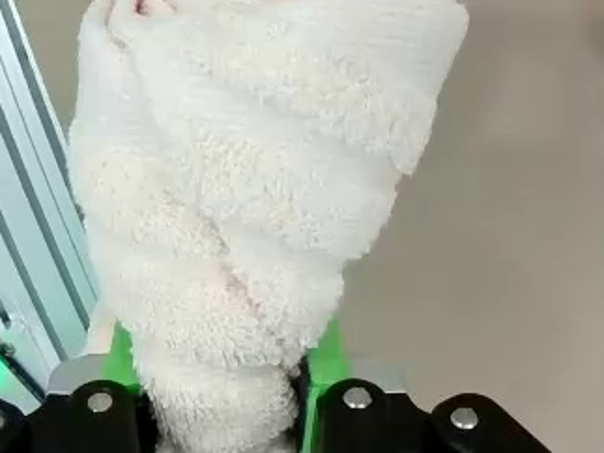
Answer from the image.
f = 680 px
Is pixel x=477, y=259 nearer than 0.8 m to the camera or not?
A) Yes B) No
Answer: A
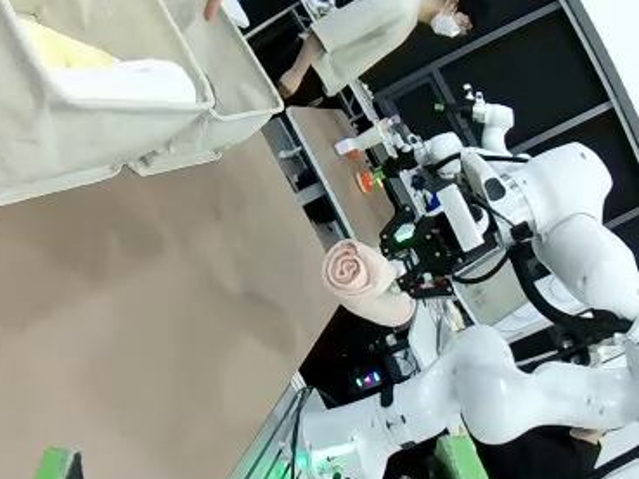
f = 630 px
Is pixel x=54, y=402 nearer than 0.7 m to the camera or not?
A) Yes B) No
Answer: A
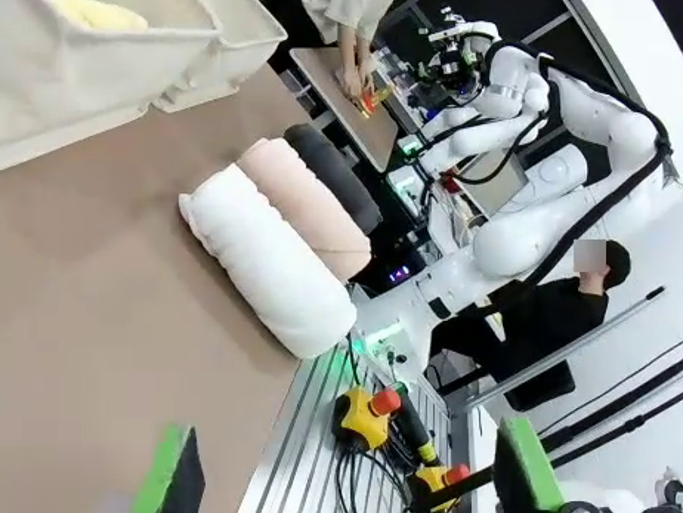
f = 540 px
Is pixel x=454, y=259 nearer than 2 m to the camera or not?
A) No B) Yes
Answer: B
